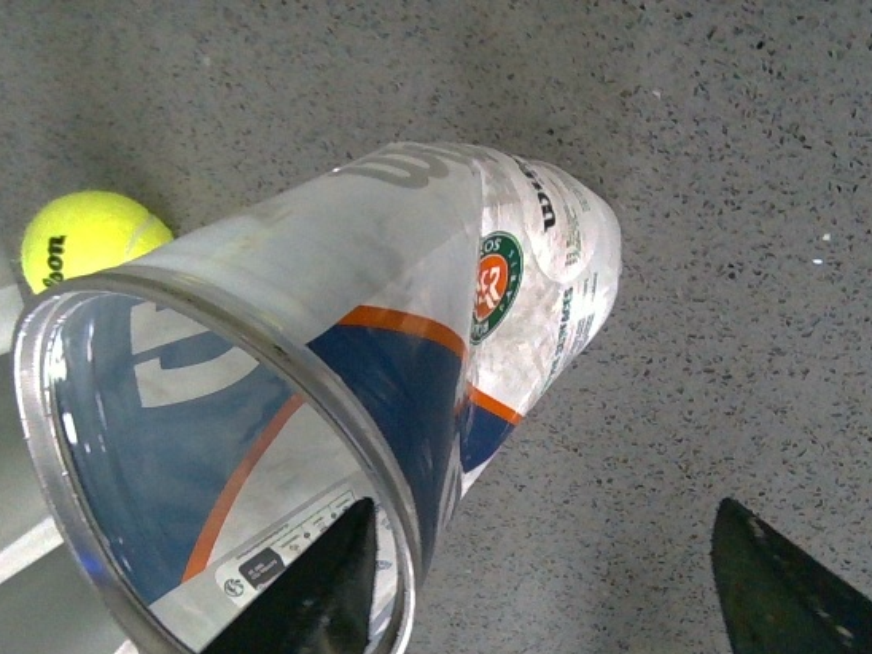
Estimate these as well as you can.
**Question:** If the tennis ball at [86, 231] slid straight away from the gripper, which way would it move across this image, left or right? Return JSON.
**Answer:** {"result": "left"}

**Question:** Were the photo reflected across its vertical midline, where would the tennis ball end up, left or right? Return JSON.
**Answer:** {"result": "right"}

